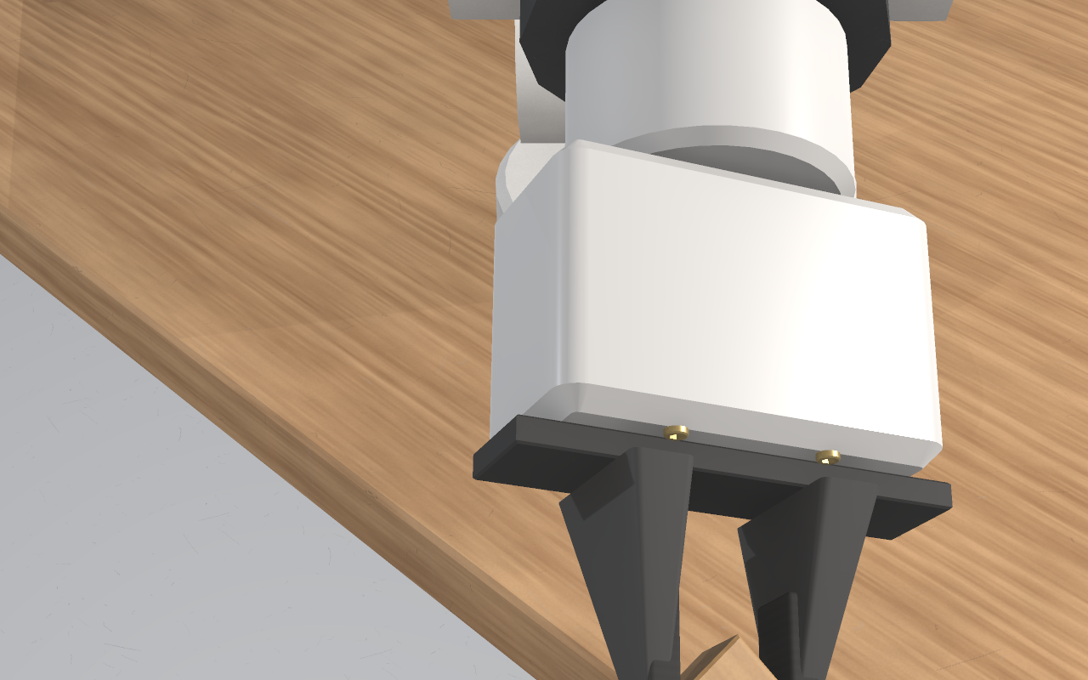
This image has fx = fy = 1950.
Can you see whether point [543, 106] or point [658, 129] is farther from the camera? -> I think point [543, 106].
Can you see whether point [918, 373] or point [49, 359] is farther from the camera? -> I think point [49, 359].
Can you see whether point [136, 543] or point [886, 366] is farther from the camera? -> I think point [136, 543].
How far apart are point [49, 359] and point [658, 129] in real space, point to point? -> They're about 1.752 metres apart.
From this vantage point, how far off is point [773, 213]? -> About 0.403 metres.
